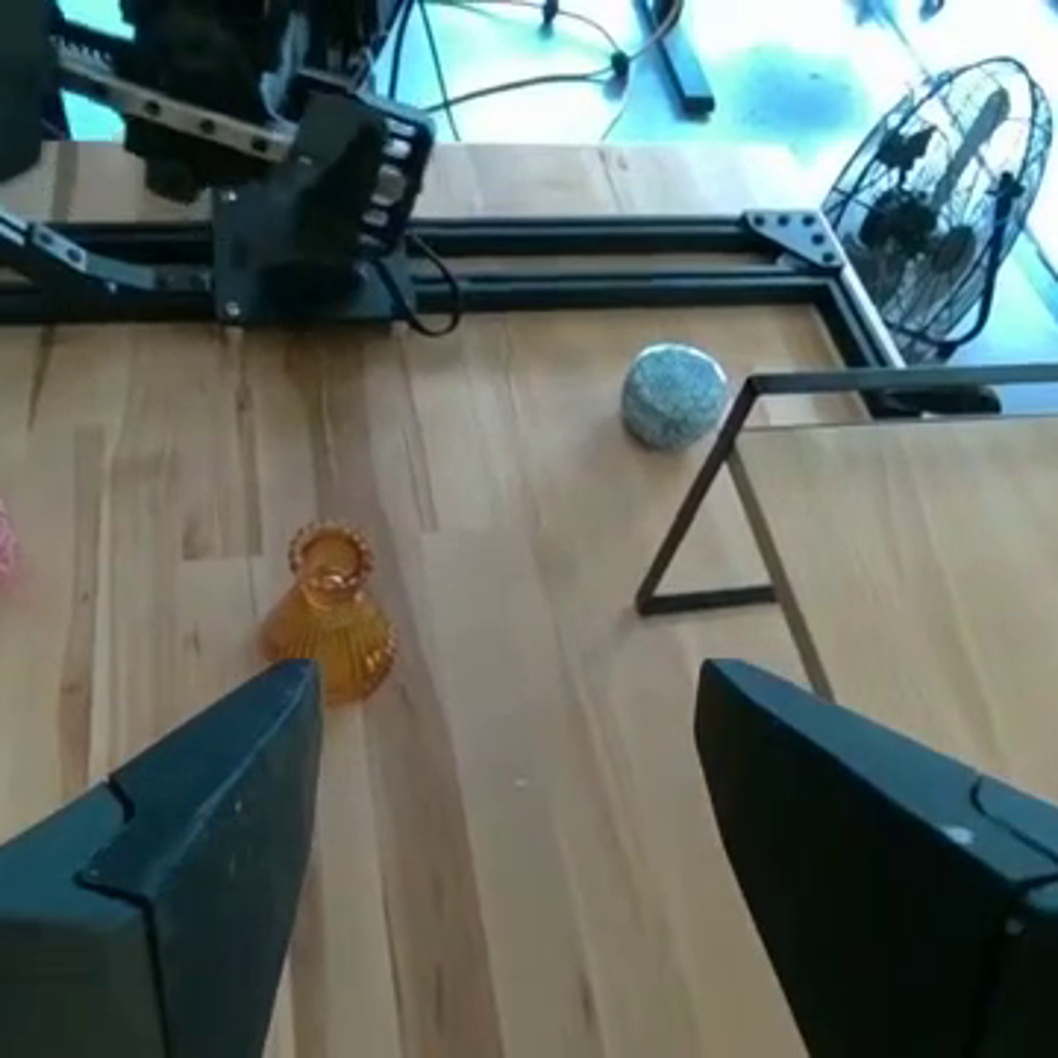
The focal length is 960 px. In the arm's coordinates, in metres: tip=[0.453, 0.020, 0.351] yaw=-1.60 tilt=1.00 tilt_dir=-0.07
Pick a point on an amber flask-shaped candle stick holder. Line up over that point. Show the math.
Amber flask-shaped candle stick holder: at (330, 627)
Going straight down, the gripper lands: below the picture
Error right in the picture ~ -0.041 m
Error up in the picture ~ 0.185 m
Picture right, in the arm's axes = (cos(yaw), sin(yaw)) = (cos(-1.60), sin(-1.60)) = (-0.029, -1.000)
Picture up, in the arm's axes = (-sin(yaw), cos(yaw)) = (1.000, -0.029)
Move = error right * picture right + error up * picture up = -0.041 * (-0.029, -1.000) + 0.185 * (1.000, -0.029) = (0.186, 0.036) m
Target = tip + move = (0.453, 0.020) + (0.186, 0.036) = (0.639, 0.056) m
Distance to move = sqrt(0.186**2 + 0.036**2) = 0.189 m
Already lined up (within 0.02 m)? 0.189 >= 0.02, so no
